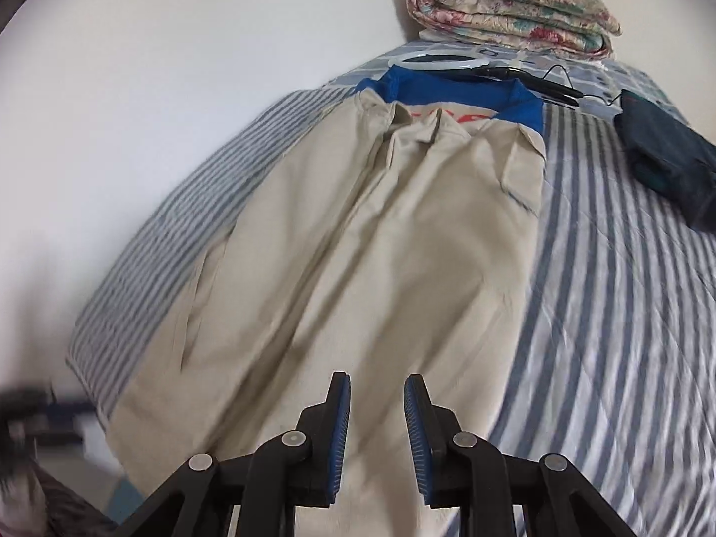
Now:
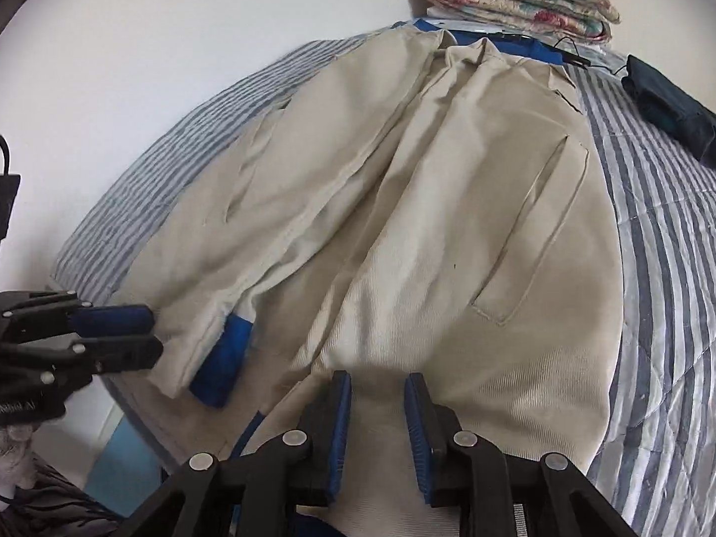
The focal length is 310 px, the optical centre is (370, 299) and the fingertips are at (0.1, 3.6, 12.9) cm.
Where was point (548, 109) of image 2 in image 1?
[486, 225]
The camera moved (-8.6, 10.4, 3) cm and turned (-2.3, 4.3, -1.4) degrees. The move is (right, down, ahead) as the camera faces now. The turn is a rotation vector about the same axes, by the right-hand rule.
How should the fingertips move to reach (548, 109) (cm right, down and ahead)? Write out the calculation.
In image 1: (486, 225)
Lens distortion: too large to triangulate
Depth by eye ≈ 19.9 cm
Right of the camera ≈ 15.6 cm
Down from the camera ≈ -16.7 cm
Offset = (right, down, depth) - fingertips = (15.6, -16.7, 19.9) - (0.1, 3.6, 12.9) = (15.5, -20.3, 7.0) cm
Between the fingers? no
